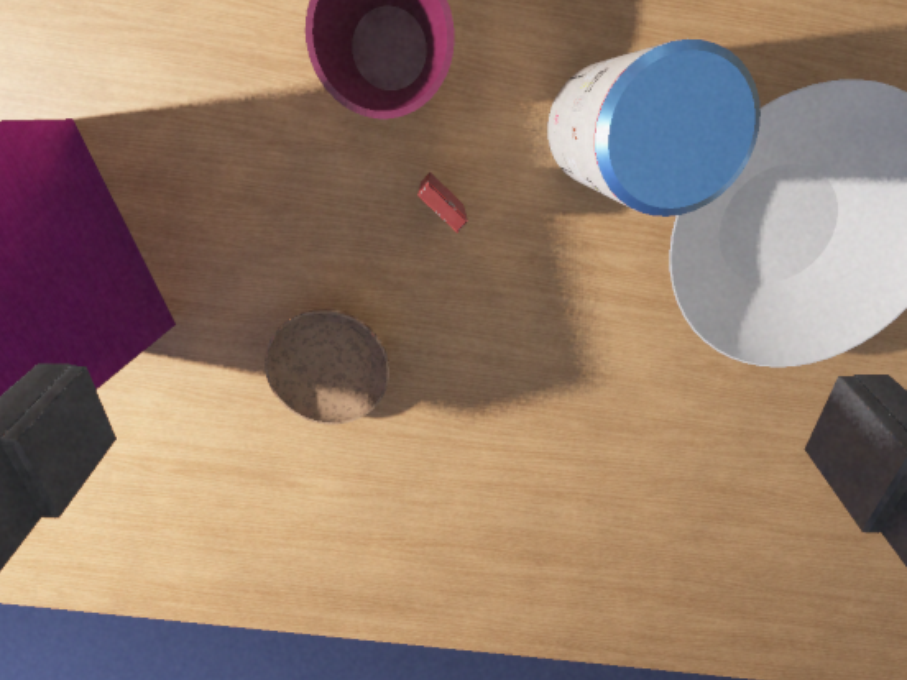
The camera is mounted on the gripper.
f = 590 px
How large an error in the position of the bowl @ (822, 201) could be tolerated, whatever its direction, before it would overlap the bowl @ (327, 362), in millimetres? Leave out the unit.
178
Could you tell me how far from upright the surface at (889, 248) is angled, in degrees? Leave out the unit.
51
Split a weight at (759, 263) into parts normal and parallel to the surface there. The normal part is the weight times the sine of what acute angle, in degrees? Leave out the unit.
90
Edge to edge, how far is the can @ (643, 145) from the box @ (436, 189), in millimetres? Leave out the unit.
59
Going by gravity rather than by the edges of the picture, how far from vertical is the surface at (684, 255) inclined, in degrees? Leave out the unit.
49
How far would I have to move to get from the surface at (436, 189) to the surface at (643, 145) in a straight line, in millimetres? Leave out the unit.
108
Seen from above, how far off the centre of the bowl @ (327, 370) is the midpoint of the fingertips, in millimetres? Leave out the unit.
136
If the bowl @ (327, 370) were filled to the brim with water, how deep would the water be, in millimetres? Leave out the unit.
17
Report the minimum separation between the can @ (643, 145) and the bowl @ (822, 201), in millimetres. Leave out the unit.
15
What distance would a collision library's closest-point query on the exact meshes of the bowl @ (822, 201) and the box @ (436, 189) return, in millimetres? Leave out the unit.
116
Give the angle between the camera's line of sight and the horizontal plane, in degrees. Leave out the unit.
69
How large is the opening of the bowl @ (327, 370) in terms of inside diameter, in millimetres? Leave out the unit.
78
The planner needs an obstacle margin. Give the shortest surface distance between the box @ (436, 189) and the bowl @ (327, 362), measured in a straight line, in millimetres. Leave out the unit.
86
